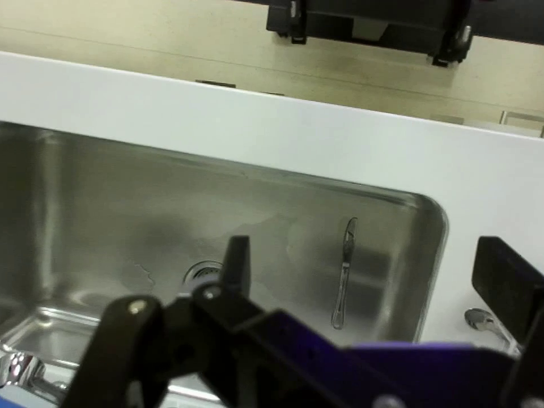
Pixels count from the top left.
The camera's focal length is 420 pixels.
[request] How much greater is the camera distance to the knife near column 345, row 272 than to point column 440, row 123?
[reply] 0.24 m
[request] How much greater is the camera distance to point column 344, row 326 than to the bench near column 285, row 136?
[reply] 0.24 m
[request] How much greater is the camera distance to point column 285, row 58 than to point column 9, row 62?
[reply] 0.50 m
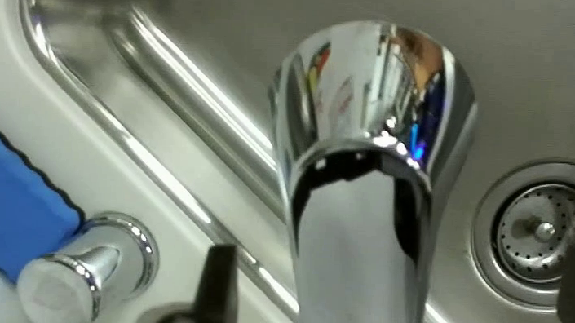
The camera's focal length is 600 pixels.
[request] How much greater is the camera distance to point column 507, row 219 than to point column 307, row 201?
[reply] 0.31 m
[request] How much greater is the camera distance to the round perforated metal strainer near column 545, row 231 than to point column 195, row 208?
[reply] 0.11 m
